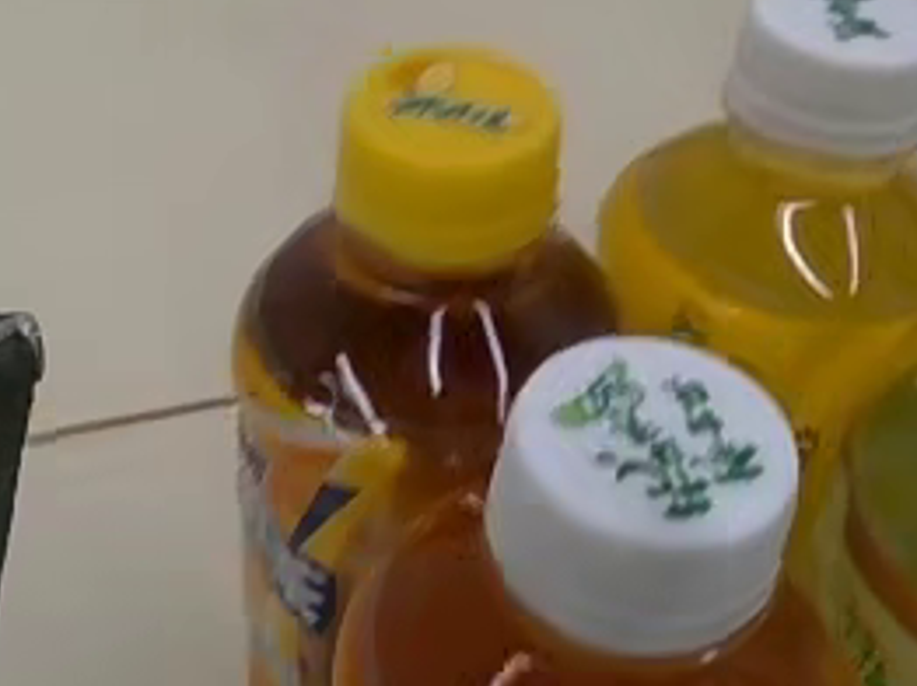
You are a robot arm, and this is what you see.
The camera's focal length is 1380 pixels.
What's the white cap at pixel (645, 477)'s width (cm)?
2.8
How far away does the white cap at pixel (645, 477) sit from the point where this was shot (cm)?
13.1
